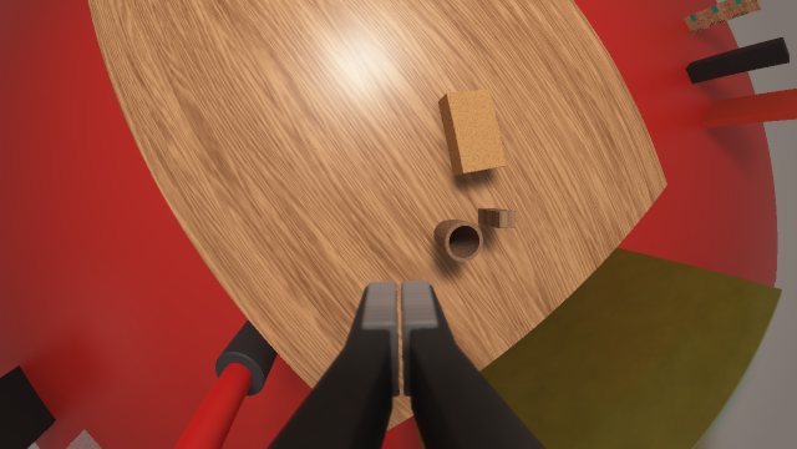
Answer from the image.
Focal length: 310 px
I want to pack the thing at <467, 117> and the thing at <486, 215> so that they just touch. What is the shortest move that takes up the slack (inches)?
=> 2
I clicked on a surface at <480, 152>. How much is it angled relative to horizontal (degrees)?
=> 0
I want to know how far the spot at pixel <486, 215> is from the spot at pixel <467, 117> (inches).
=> 6
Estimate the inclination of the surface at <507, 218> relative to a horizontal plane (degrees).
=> 1
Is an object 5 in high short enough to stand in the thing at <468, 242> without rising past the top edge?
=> no
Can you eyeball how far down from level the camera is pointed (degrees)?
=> 80
